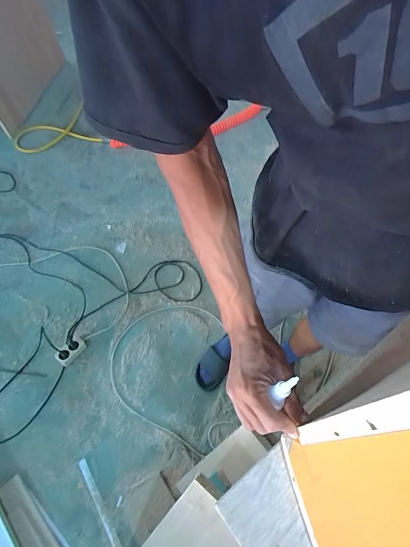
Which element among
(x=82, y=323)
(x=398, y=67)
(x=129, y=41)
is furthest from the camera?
(x=82, y=323)

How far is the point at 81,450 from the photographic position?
3.556 ft

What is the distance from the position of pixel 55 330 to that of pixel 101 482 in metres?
0.567

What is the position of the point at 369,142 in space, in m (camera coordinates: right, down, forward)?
(0.145, -0.116, 0.290)

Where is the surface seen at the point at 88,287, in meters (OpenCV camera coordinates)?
(-0.485, 0.059, 1.365)

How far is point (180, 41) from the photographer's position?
0.815 ft

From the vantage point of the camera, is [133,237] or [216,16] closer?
[216,16]

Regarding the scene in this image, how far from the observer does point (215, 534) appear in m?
0.611

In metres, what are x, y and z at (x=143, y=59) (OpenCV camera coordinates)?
(-0.051, -0.177, 0.271)

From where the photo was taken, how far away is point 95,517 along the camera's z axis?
0.997 m

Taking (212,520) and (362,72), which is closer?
(362,72)

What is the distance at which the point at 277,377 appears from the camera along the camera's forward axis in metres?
0.384

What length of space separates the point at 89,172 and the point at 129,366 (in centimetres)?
100.4

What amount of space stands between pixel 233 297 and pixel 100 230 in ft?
4.026

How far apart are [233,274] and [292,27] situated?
0.261 meters

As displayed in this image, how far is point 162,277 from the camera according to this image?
4.610ft

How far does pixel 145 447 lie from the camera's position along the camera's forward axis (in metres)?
1.087

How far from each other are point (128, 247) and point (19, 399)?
717 mm

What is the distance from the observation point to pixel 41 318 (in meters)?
1.305

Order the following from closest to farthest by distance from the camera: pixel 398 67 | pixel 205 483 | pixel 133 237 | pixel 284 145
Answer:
pixel 398 67, pixel 284 145, pixel 205 483, pixel 133 237

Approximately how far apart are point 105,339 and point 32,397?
0.309m

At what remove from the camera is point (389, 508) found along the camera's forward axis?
1.148ft

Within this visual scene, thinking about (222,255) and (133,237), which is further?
(133,237)
